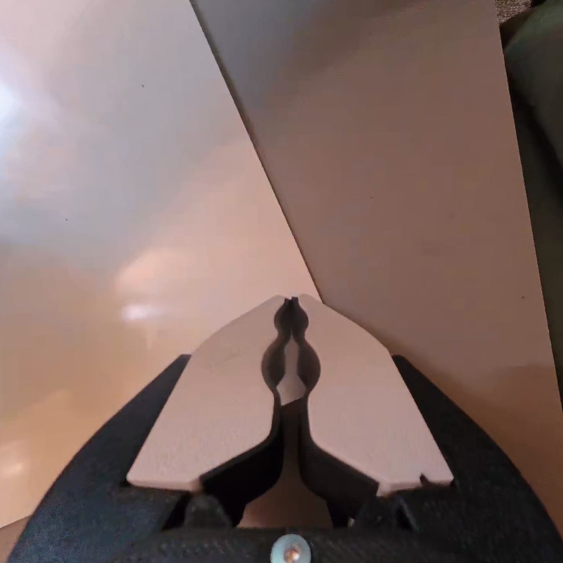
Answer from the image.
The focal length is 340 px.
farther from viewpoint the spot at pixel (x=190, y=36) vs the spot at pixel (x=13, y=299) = the spot at pixel (x=190, y=36)
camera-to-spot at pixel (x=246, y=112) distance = 0.170 m
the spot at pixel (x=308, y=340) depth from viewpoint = 0.100 m
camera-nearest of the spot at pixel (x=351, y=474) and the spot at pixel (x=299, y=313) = the spot at pixel (x=351, y=474)
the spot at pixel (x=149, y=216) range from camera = 0.160 m
